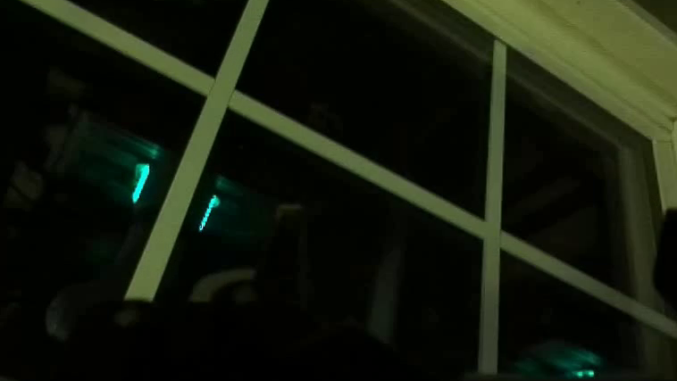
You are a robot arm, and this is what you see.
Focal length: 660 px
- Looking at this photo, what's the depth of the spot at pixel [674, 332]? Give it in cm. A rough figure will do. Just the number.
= 67
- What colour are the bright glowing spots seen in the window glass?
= They are a bright blue-green.
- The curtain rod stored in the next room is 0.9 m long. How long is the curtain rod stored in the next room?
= 0.9 m
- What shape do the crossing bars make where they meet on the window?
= A cross
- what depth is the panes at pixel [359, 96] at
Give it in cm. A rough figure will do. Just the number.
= 57
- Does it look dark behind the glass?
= Yes, the area behind the glass looks very dark.
